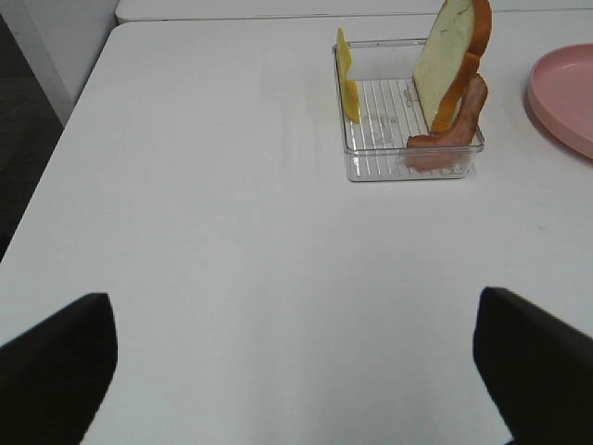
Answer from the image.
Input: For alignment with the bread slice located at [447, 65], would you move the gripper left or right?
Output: right
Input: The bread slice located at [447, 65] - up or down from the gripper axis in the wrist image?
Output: up
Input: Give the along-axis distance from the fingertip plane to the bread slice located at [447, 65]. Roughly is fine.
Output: about 397 mm
